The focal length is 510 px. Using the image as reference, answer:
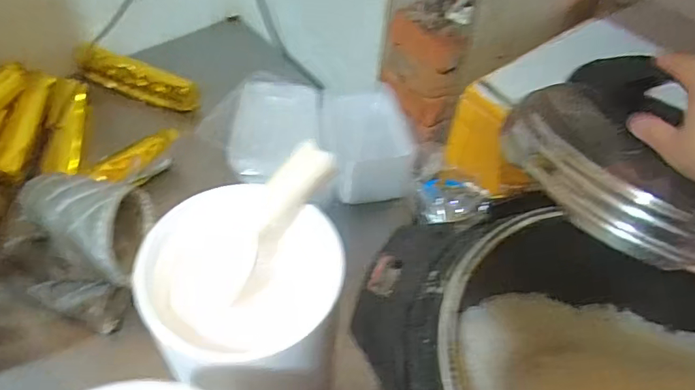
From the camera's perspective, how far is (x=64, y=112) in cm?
77.7

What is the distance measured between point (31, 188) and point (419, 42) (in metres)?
0.543

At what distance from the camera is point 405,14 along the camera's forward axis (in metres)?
0.714

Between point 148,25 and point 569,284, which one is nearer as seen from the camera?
point 569,284

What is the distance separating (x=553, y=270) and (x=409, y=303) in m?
0.327

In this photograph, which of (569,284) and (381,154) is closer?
(569,284)

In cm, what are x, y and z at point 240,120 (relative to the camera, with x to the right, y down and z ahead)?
(-15.2, -10.5, 73.0)

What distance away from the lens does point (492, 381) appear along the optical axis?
17.86 inches

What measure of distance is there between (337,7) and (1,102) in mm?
547

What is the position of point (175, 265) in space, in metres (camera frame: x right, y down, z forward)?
(-0.146, 0.060, 0.438)

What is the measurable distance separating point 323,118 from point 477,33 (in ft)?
0.797

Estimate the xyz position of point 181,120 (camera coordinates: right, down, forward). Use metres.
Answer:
(-0.298, -0.135, 0.926)

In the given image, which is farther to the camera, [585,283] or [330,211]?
[330,211]

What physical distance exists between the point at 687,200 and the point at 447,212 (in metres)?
0.297

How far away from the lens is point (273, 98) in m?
0.766

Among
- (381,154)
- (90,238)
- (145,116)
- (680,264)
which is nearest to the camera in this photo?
(680,264)

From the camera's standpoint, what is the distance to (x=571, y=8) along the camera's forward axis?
73.7 cm

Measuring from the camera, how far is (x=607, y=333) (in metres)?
0.472

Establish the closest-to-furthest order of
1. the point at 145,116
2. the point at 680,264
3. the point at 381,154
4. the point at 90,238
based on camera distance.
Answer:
the point at 680,264, the point at 90,238, the point at 381,154, the point at 145,116

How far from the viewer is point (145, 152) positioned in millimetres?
769

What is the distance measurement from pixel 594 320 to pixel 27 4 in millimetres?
875

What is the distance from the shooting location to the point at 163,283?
1.427ft

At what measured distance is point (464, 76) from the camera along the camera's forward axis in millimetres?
709
